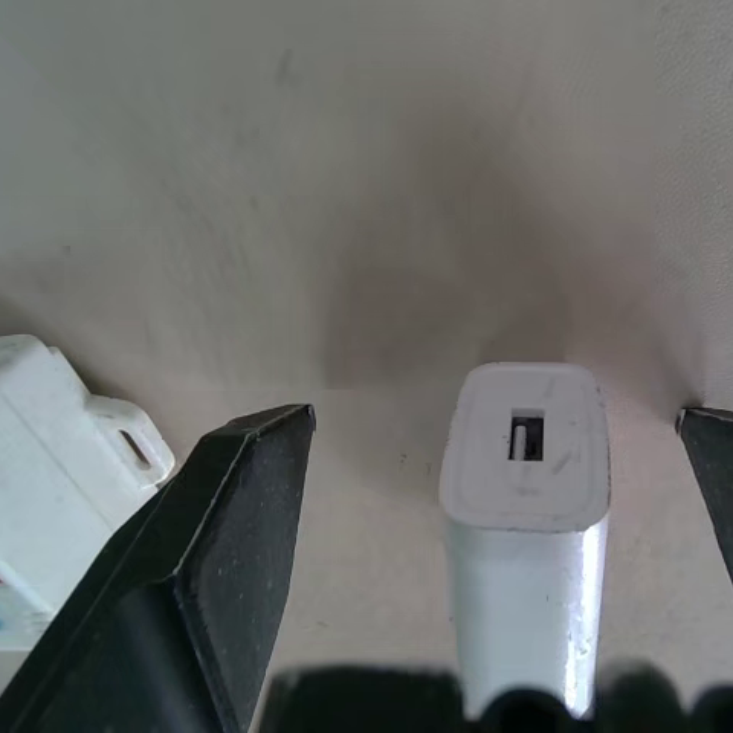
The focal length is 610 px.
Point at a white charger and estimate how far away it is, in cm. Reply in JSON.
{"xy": [527, 464], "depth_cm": 8.1}
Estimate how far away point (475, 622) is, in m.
0.084
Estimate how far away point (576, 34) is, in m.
0.078
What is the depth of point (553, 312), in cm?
9.8
